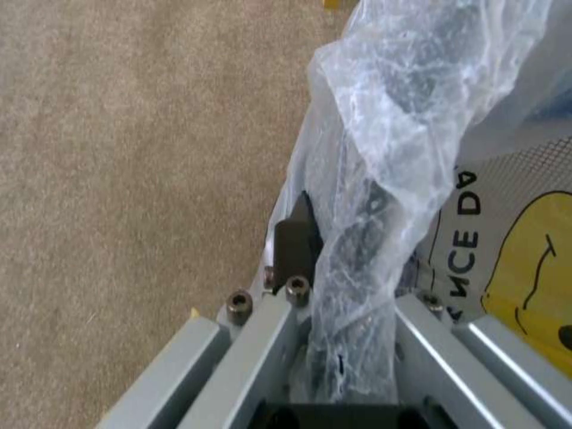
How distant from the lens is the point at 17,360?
13.34 inches

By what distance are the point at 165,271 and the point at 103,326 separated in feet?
0.287

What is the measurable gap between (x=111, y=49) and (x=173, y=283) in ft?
1.023

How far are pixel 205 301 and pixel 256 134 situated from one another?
0.659ft

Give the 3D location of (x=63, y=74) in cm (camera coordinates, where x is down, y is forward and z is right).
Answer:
(-16.6, 44.4, -34.3)

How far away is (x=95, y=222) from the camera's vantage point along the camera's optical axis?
0.390m

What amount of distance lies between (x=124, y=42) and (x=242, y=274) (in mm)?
351

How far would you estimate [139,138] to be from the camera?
42.9 centimetres

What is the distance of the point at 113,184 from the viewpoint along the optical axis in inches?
16.01

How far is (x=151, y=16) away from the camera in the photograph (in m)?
0.489

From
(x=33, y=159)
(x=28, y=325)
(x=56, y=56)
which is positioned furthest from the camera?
(x=56, y=56)

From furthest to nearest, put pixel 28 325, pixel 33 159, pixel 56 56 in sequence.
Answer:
pixel 56 56 > pixel 33 159 > pixel 28 325

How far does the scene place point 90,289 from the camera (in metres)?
0.367

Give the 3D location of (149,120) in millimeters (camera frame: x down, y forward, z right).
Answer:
(-110, 438, -206)

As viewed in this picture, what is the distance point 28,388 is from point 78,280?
10.1cm

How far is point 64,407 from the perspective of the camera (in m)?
0.331

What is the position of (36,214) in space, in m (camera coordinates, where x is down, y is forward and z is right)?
(-0.002, 0.385, -0.334)

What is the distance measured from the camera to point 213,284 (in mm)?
385

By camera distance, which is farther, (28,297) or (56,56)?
(56,56)

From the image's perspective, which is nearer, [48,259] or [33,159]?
[48,259]

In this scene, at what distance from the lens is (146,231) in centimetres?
39.4

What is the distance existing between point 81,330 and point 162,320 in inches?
3.83

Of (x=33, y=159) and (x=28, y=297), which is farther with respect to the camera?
(x=33, y=159)
